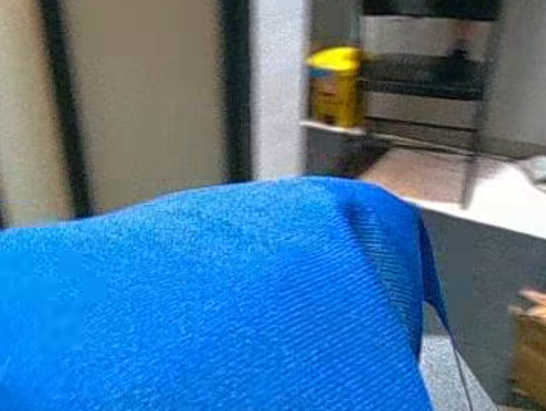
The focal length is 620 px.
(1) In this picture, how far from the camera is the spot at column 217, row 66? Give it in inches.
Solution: It's 40.3 in away.
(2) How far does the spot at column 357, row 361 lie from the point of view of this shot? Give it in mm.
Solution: Around 65 mm.
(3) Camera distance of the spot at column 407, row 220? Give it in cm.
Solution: About 9.2 cm.
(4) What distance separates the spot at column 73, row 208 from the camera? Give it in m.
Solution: I'd estimate 0.980 m.
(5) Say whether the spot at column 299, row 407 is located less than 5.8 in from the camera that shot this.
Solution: yes
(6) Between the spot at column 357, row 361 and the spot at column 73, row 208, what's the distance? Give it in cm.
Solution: Roughly 97.1 cm.
